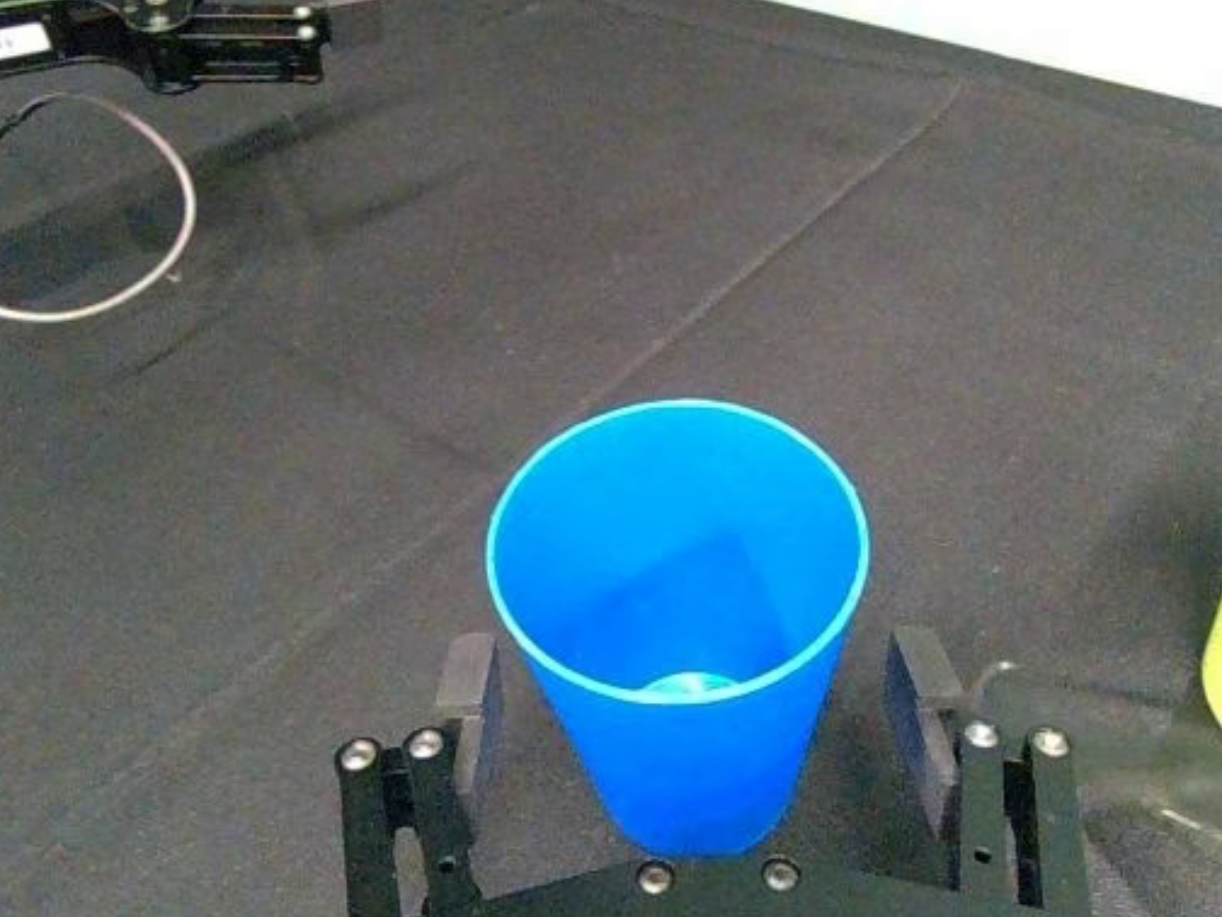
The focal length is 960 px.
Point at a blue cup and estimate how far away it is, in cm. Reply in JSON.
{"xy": [680, 607], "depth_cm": 21.2}
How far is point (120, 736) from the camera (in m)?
0.231
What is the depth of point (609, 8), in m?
0.561
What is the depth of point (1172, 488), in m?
0.263
